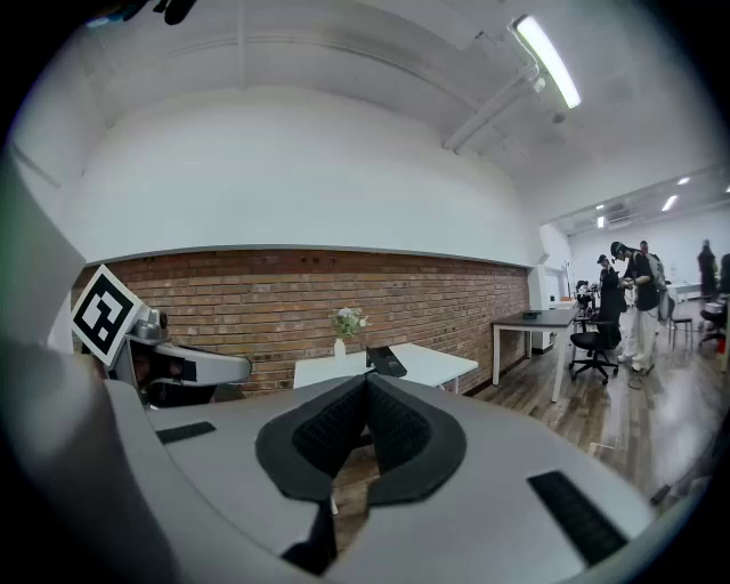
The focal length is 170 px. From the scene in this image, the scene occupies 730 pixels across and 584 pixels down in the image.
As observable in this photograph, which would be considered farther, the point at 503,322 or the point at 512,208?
the point at 512,208

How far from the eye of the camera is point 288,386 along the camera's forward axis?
94.9cm

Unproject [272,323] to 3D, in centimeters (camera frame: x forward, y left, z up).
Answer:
(96.1, 57.0, -19.6)

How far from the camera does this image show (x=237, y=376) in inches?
5.45

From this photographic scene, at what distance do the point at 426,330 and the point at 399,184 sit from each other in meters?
1.199

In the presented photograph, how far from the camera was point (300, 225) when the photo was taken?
93.6cm

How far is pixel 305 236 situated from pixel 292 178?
41.9 cm

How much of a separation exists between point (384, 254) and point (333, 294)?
19.33 inches

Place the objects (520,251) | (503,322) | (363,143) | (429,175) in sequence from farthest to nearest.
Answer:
(520,251) → (503,322) → (429,175) → (363,143)

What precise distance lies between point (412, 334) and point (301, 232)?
1.067 meters

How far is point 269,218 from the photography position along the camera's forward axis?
87.6 centimetres

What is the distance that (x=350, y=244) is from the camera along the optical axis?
3.399 feet

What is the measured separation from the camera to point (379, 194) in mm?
1149

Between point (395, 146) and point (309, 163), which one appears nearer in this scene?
point (309, 163)

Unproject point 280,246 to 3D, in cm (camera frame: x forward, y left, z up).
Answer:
(92.6, 50.0, 25.7)

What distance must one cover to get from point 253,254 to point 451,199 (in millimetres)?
1721

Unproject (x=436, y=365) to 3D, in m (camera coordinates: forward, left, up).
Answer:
(0.774, -0.344, -0.366)

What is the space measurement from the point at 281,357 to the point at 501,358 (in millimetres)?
2412

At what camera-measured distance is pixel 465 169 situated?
5.380 ft

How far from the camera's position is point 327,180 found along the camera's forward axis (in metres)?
1.018

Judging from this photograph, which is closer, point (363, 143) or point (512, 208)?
point (363, 143)

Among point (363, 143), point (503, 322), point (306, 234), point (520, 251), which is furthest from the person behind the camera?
point (520, 251)

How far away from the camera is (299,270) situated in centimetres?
105.0
